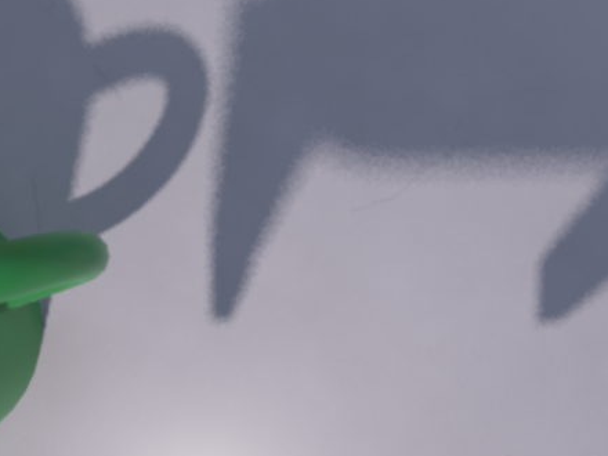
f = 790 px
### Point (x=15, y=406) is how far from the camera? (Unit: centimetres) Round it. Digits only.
21

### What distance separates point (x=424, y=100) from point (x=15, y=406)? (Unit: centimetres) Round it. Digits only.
13

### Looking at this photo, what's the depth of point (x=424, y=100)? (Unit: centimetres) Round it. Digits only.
20

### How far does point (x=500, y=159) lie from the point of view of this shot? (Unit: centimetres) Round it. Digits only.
20

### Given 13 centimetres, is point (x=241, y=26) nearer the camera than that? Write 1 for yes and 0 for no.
0

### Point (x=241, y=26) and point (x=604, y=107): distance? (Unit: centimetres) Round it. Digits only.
9

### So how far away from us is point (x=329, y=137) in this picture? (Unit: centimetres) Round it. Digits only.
20

